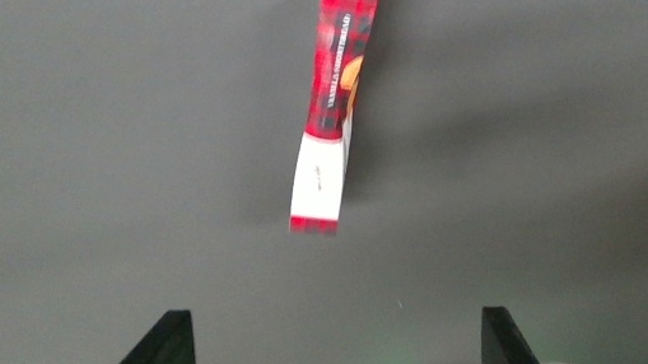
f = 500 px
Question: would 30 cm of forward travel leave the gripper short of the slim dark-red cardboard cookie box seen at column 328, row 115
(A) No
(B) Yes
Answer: (A)

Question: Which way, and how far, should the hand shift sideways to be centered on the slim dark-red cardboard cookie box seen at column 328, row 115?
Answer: Left by 1.8 cm.

